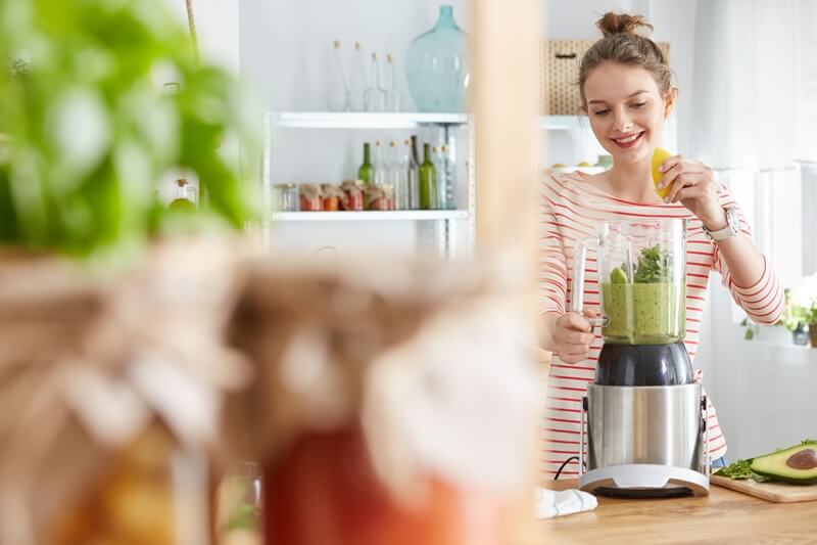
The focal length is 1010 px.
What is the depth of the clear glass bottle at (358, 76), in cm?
449.6
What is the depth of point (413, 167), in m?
4.359
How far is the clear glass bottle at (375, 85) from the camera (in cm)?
444.9
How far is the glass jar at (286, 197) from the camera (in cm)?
425.0
